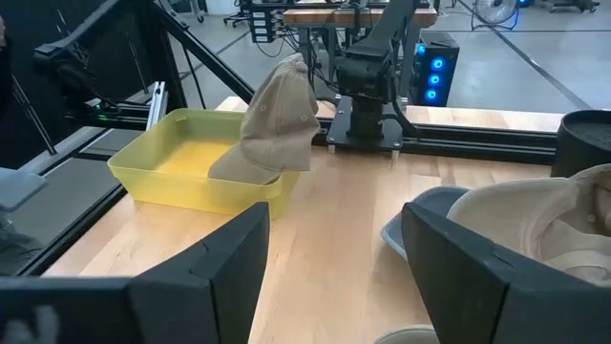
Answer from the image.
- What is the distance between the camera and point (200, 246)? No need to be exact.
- ~0.07 m
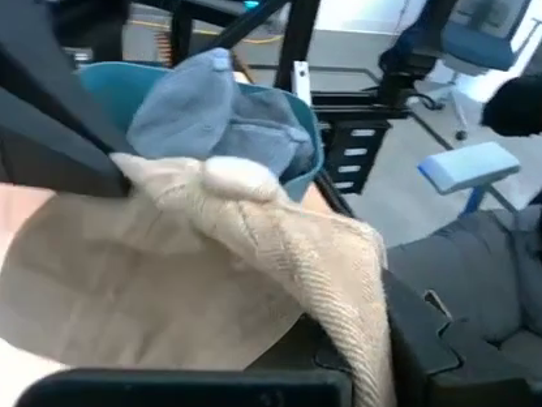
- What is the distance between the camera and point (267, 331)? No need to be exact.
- ~0.11 m
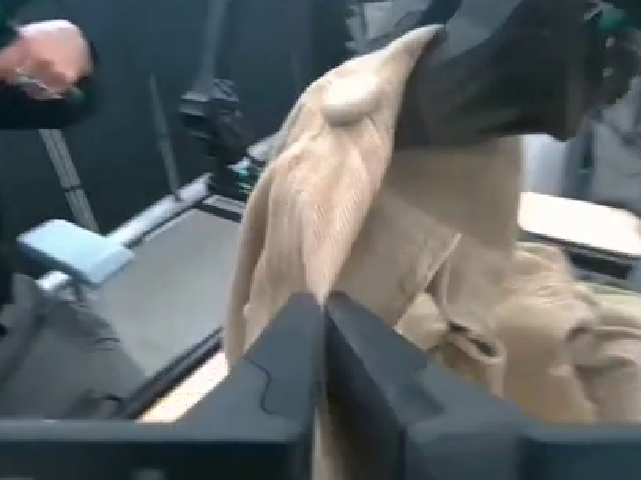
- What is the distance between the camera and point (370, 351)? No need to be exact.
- ~0.08 m
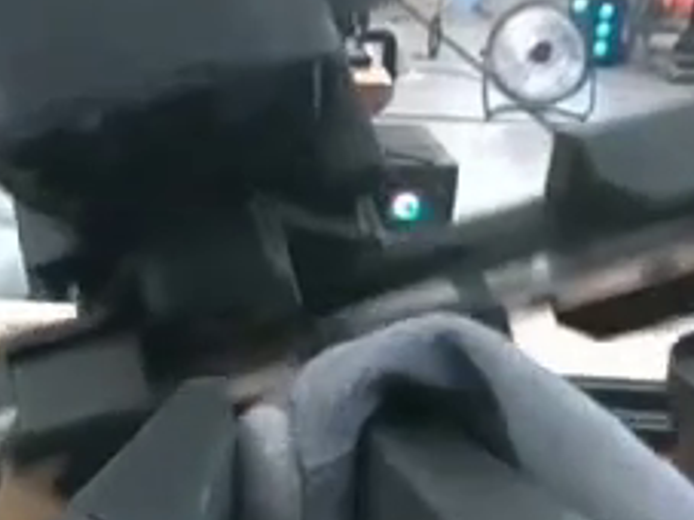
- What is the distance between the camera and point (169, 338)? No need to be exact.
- ~0.16 m
